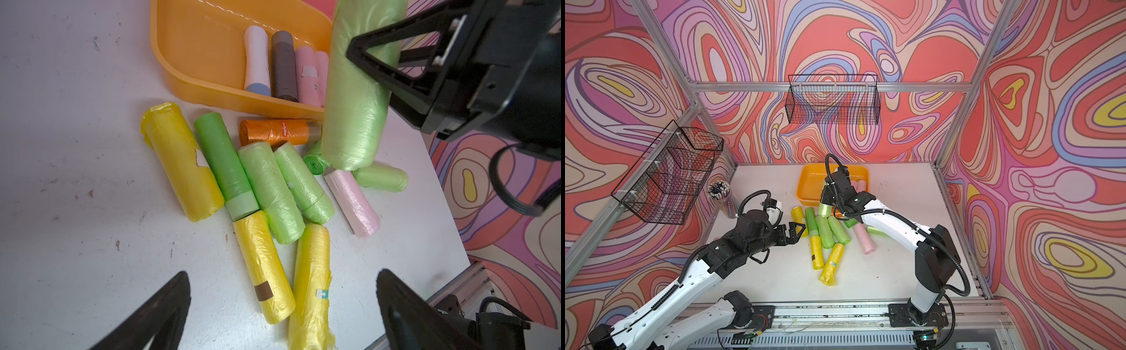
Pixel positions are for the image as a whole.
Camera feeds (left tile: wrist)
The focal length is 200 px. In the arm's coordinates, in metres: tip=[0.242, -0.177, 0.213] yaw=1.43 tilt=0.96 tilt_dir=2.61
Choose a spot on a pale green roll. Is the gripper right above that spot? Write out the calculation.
Pale green roll: at (354, 100)
Where the gripper would land: (209, 267)
Error right in the picture ≈ 0.069 m
Error up in the picture ≈ 0.127 m
Picture right, in the arm's axes = (cos(yaw), sin(yaw)) = (cos(1.43), sin(1.43)) = (0.140, 0.990)
Picture up, in the arm's axes = (-sin(yaw), cos(yaw)) = (-0.990, 0.140)
Move = error right * picture right + error up * picture up = 0.069 * (0.140, 0.990) + 0.127 * (-0.990, 0.140) = (-0.116, 0.086) m
Goal = tip + move = (0.242, -0.177) + (-0.116, 0.086) = (0.126, -0.091) m
Length of the move = sqrt((-0.116)^2 + 0.086^2) = 0.144 m
Lined up (within 0.02 m)? 0.144 >= 0.02, so no
